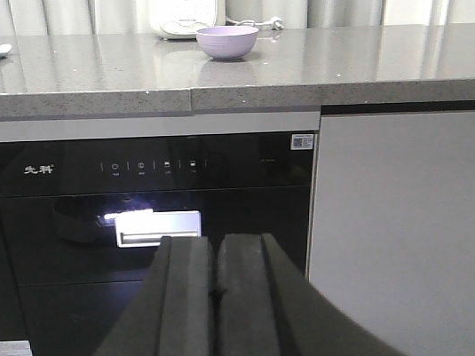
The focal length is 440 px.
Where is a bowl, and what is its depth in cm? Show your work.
Location: (226, 42)
Endpoints: (198, 42), (254, 42)
Apparent size = 254 - 198 = 56 px
Physical size ≈ 11.5 cm
Depth = focal length * physical size / apparent size = 440 * 11.5 / 56 = 90.4 cm
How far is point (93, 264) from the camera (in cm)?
88.6
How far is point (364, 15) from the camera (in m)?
1.348
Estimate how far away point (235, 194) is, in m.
0.837
